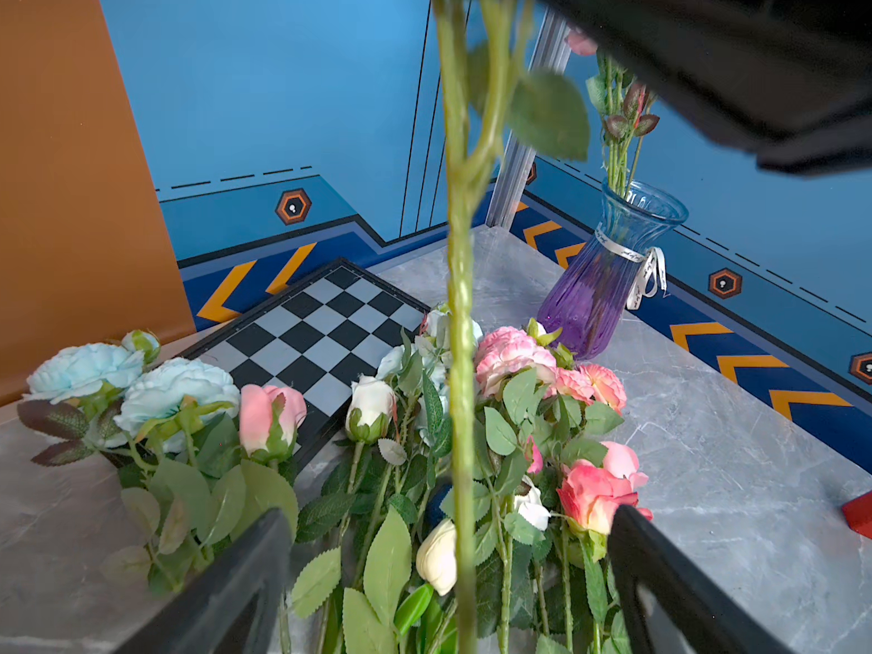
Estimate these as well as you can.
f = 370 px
Could you work out how far sideways the hand needs to shift to line up with the chessboard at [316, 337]?
(1) left: 15.2 centimetres (2) right: 15.2 centimetres
(1)
Say whether the pink flower at [257, 397] is left of the gripper.
(1) Yes (2) No
(1)
Suppose you drive the end effector forward by 10 centimetres. Would you still come up short of the pink flower at [257, 397]?
(1) No (2) Yes
(2)
Suppose you drive the end effector forward by 59 centimetres. Would you still come up short of the chessboard?
(1) No (2) Yes
(1)
